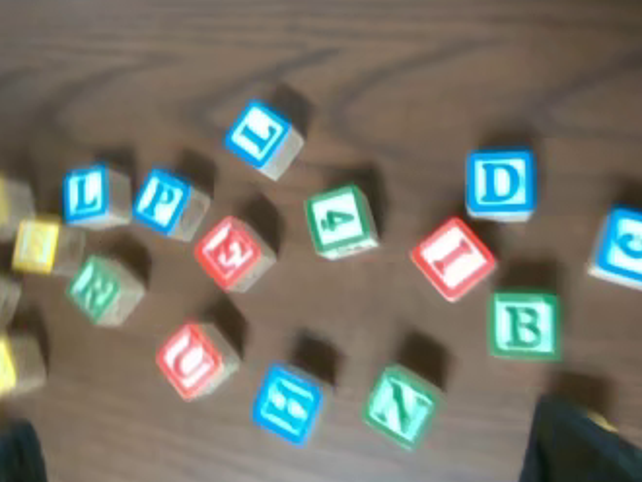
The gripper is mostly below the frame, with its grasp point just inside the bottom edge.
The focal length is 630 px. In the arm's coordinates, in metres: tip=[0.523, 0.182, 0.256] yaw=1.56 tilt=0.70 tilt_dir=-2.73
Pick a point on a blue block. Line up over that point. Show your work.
Blue block: at (290, 395)
Spot straight below the gripper: (423, 397)
Offset right in the image: about -0.067 m
Offset up in the image: about -0.001 m
Image right, in the arm's axes = (cos(yaw), sin(yaw)) = (cos(1.56), sin(1.56)) = (0.011, 1.000)
Image up, in the arm's axes = (-sin(yaw), cos(yaw)) = (-1.000, 0.011)
Move = offset right * image right + offset up * image up = -0.067 * (0.011, 1.000) + (-0.001) * (-1.000, 0.011) = (0.000, -0.067) m
Goal = tip + move = (0.523, 0.182) + (0.000, -0.067) = (0.523, 0.115) m
Distance to move = sqrt(0.000^2 + (-0.067)^2) = 0.067 m
Lined up to begin with (within 0.02 m)? 0.067 >= 0.02, so no
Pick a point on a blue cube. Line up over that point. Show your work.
Blue cube: at (499, 168)
Spot straight below the gripper: (423, 397)
Offset right in the image: about 0.041 m
Offset up in the image: about 0.109 m
Image right, in the arm's axes = (cos(yaw), sin(yaw)) = (cos(1.56), sin(1.56)) = (0.011, 1.000)
Image up, in the arm's axes = (-sin(yaw), cos(yaw)) = (-1.000, 0.011)
Move = offset right * image right + offset up * image up = 0.041 * (0.011, 1.000) + 0.109 * (-1.000, 0.011) = (-0.109, 0.042) m
Goal = tip + move = (0.523, 0.182) + (-0.109, 0.042) = (0.414, 0.224) m
Distance to move = sqrt((-0.109)^2 + 0.042^2) = 0.117 m
Lined up to begin with (within 0.02 m)? 0.117 >= 0.02, so no
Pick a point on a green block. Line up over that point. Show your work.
Green block: at (403, 401)
Spot straight below the gripper: (423, 397)
Offset right in the image: about -0.010 m
Offset up in the image: about -0.002 m
Image right, in the arm's axes = (cos(yaw), sin(yaw)) = (cos(1.56), sin(1.56)) = (0.011, 1.000)
Image up, in the arm's axes = (-sin(yaw), cos(yaw)) = (-1.000, 0.011)
Move = offset right * image right + offset up * image up = -0.010 * (0.011, 1.000) + (-0.002) * (-1.000, 0.011) = (0.002, -0.010) m
Goal = tip + move = (0.523, 0.182) + (0.002, -0.010) = (0.525, 0.172) m
Distance to move = sqrt(0.002^2 + (-0.010)^2) = 0.010 m
Lined up to begin with (within 0.02 m)? 0.010 < 0.02, so yes
